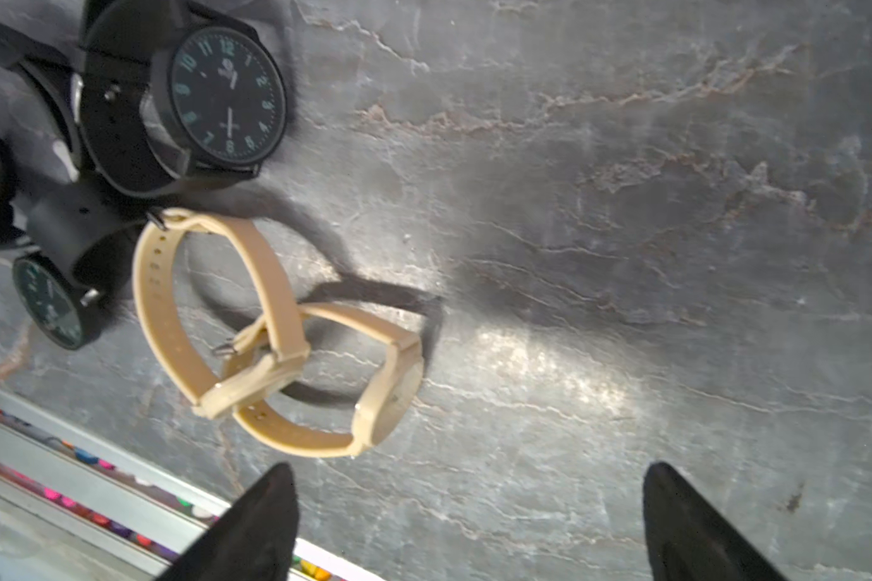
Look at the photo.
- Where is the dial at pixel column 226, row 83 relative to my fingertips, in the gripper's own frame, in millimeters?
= 75 to the left, 72 up, 74 forward
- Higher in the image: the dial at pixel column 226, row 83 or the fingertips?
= The dial at pixel column 226, row 83.
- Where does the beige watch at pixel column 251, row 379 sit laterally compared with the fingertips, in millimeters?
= 67 to the left
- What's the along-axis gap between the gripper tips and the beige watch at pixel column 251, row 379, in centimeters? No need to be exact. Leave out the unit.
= 4
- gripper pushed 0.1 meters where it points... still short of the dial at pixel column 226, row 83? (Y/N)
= N.
